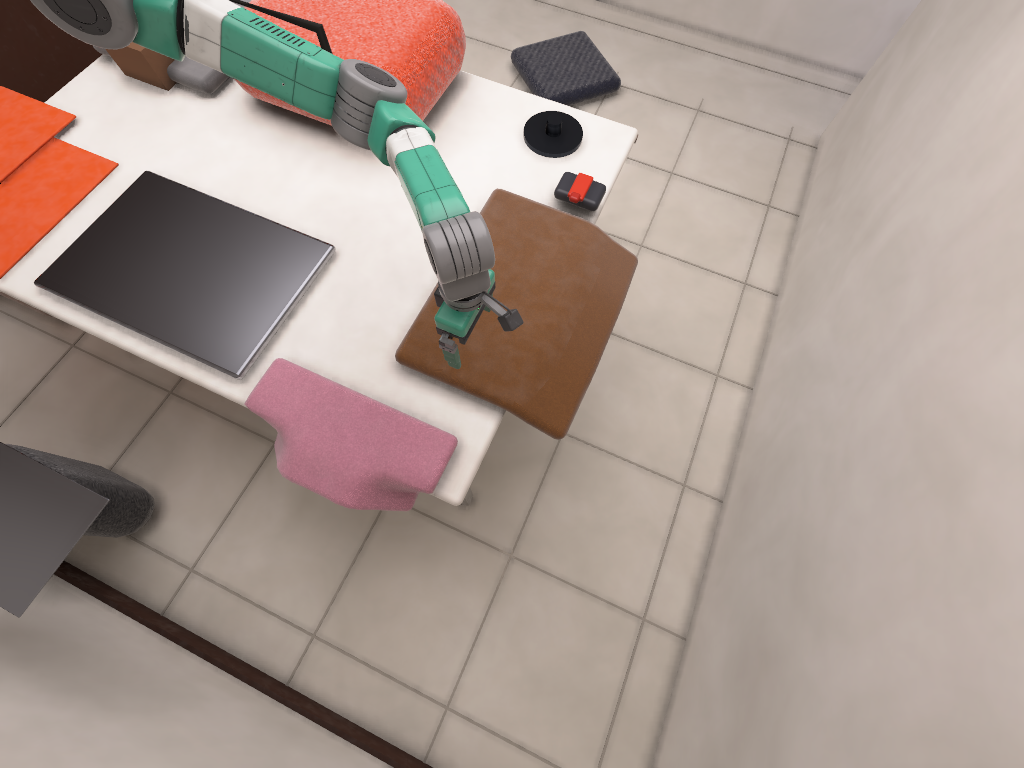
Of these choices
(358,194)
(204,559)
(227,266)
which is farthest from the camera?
(204,559)

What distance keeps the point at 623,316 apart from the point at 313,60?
1.576 meters

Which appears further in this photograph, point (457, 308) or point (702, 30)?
point (702, 30)

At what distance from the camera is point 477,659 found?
151.6cm

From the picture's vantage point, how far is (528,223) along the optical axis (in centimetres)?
120.8

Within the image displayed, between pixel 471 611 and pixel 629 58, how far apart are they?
2994mm

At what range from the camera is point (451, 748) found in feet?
4.678

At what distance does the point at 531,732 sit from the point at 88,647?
1.269 meters

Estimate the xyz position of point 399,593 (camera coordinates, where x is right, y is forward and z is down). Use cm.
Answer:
(-39.0, 158.5, 72.7)

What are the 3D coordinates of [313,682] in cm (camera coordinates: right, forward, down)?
(-64.4, 148.3, 96.9)

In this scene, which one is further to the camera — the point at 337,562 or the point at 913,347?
the point at 337,562

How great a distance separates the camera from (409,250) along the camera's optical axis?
4.009 ft

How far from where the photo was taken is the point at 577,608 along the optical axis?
62.18 inches

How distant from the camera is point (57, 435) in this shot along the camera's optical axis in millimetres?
1764

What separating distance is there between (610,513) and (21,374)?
7.931 feet

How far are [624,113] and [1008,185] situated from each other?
6.215 ft

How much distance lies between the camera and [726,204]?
7.416ft

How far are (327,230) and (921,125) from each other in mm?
1839

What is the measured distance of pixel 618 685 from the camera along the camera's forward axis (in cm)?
149.8

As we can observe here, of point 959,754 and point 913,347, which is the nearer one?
point 959,754

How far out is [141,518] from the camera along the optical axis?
5.155 ft

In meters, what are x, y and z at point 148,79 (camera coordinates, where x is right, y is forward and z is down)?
(-1.124, 1.413, -0.942)

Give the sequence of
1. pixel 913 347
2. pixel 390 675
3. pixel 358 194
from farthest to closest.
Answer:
pixel 390 675 > pixel 358 194 > pixel 913 347
